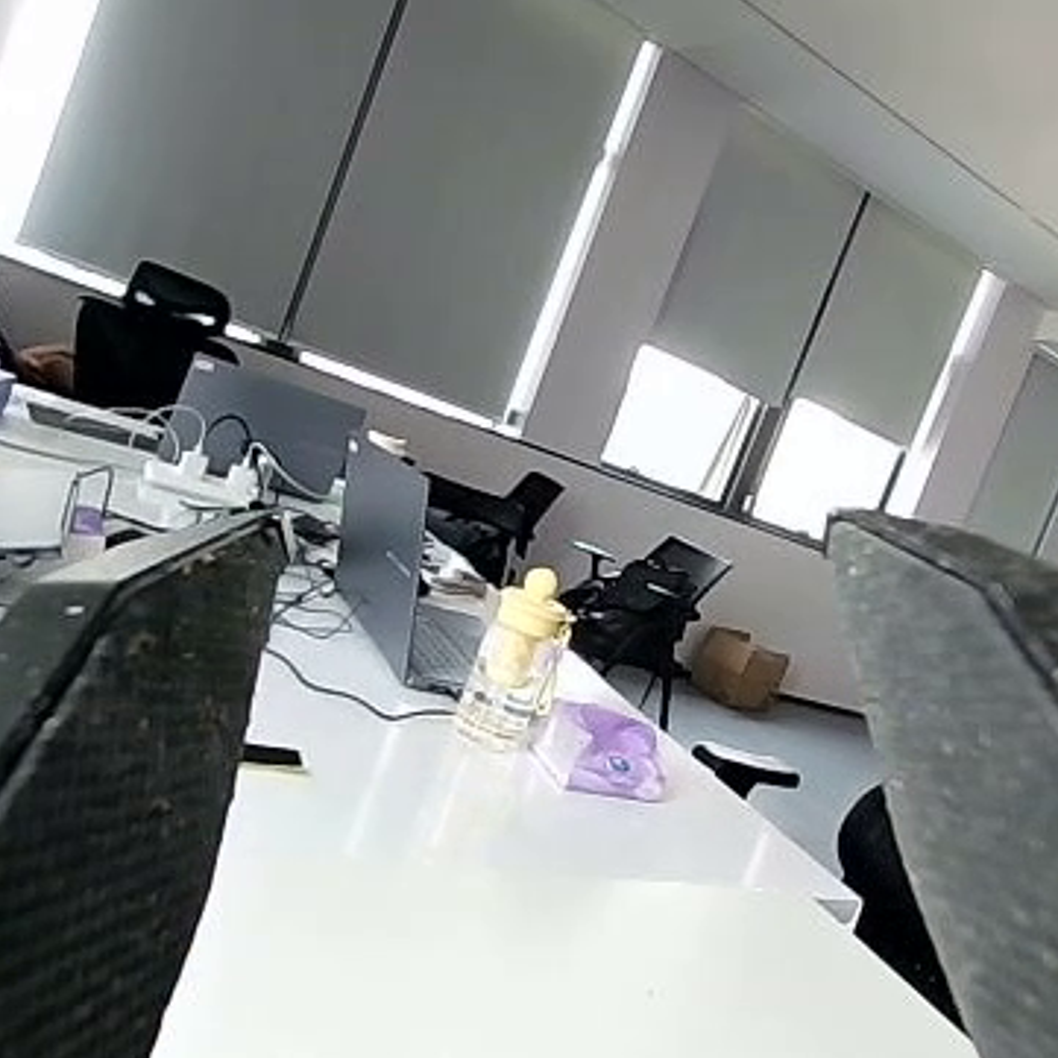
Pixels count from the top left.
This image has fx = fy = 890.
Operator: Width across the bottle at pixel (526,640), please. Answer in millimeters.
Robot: Roughly 83mm.
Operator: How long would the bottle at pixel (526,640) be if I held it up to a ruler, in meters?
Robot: Roughly 0.188m.
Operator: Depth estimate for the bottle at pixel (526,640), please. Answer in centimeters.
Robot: Roughly 90.2cm.
